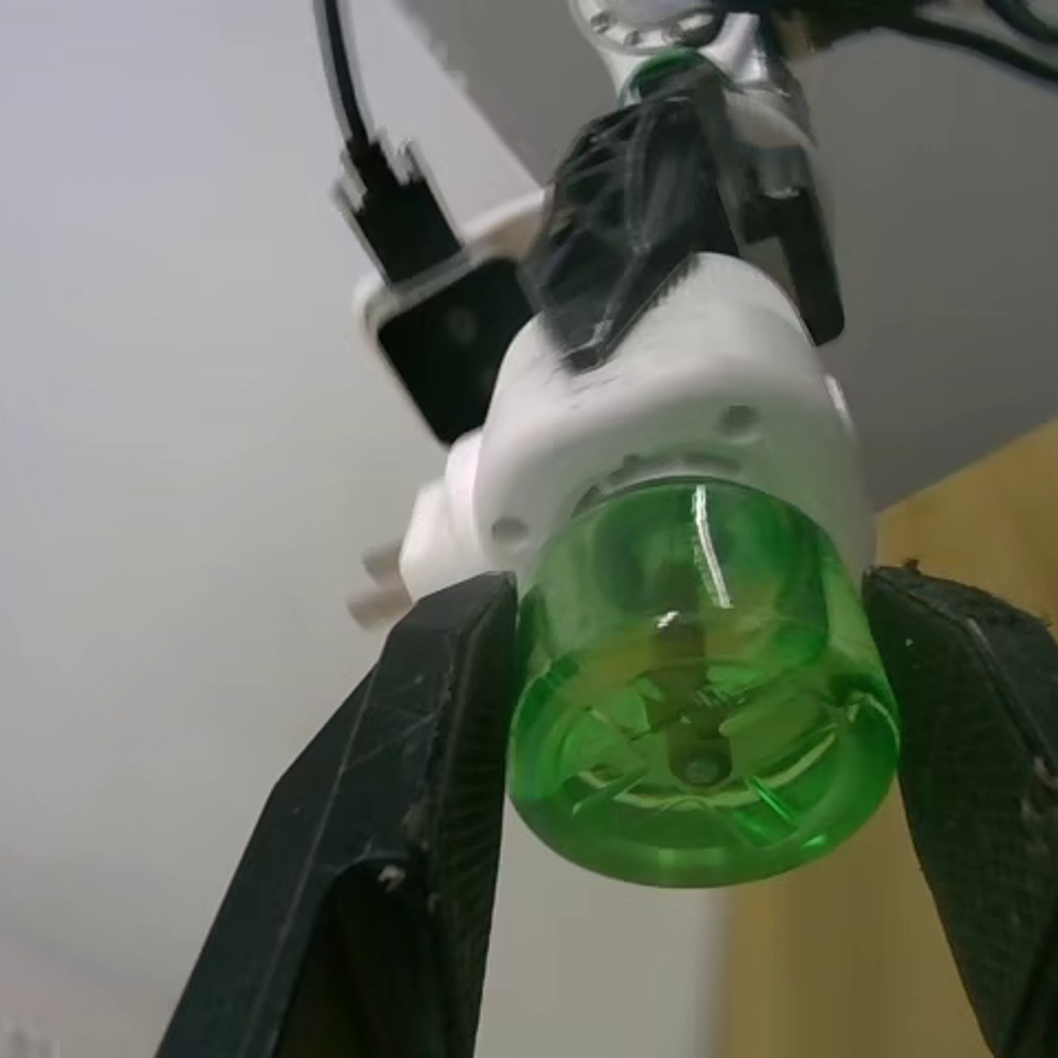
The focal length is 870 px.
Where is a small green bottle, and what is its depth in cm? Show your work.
Pixel: (704, 737)
Edges: (704, 479), (704, 884)
Span in the image = 884 - 479 = 405 px
Real span ≈ 4.6 cm
Distance from the camera = focal length × real span / span in the image = 870 × 4.6 / 405 = 9.9 cm
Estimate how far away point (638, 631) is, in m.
0.086
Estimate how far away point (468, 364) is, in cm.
21.1
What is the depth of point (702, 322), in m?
0.112
